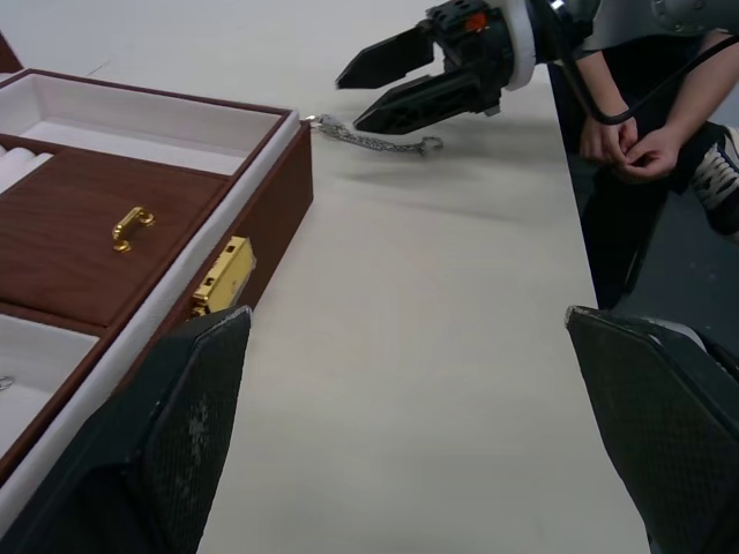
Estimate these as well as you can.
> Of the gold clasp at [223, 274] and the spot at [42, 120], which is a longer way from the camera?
the spot at [42, 120]
